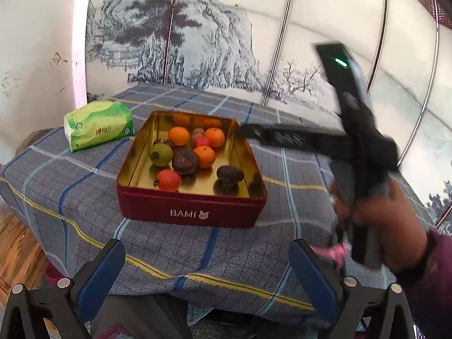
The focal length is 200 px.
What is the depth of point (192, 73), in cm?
80.4
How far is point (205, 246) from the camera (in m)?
0.213
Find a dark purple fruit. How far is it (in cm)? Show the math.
Position in the image: (185, 162)
Opposite edges: (182, 149), (187, 174)
Span in pixels = √((187 − 182)² + (174 − 149)²) = 25 px
True span ≈ 3.9 cm
Distance = focal length × true span ÷ span in pixels = 200 × 3.9 ÷ 25 = 31.2 cm
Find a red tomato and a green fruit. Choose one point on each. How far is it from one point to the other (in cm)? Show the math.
Red tomato: at (167, 181), depth ≈ 24.8 cm
Green fruit: at (161, 153), depth ≈ 28.7 cm
Gap in the image plane ≈ 4.5 cm
Depth gap = 28.7 − 24.8 = 3.9 cm
Distance = √(gap in the image plane² + depth gap²) = √(4.5² + 3.9²) = 6.0 cm
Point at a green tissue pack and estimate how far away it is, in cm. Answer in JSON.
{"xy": [98, 122], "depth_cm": 30.7}
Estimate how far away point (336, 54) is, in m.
0.104
